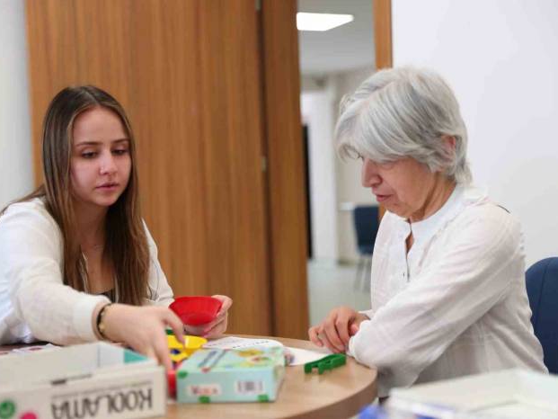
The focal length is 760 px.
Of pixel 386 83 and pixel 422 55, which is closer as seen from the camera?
pixel 386 83

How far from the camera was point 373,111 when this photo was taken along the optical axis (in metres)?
1.59

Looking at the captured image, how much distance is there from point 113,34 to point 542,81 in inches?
75.9

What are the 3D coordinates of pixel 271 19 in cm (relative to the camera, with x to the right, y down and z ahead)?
(-4, -102, 407)

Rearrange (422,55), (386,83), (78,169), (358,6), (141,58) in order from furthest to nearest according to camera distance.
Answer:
(358,6)
(141,58)
(422,55)
(78,169)
(386,83)

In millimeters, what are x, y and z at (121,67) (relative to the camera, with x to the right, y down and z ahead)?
(-722, -650, 3458)

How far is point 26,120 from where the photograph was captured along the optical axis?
3.30m

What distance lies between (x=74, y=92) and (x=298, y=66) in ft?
7.68

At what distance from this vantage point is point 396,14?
2.90 m

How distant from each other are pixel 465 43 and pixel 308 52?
21.9 ft

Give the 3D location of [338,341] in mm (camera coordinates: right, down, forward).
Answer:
(129, 286, 1645)

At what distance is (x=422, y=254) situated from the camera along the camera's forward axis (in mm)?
1694

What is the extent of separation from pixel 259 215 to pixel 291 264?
39cm

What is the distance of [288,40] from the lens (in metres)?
4.14

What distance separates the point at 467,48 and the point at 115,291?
1486 mm

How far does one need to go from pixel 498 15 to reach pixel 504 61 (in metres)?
0.16

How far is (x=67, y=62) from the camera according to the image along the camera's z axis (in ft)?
10.9

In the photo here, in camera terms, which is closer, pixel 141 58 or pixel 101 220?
pixel 101 220

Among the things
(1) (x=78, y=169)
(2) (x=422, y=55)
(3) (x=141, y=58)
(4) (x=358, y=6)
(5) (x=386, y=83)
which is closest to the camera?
(5) (x=386, y=83)

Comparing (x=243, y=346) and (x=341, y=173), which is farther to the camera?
(x=341, y=173)

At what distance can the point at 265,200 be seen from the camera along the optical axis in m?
4.12

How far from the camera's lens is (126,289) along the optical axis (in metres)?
2.07

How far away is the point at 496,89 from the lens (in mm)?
2563
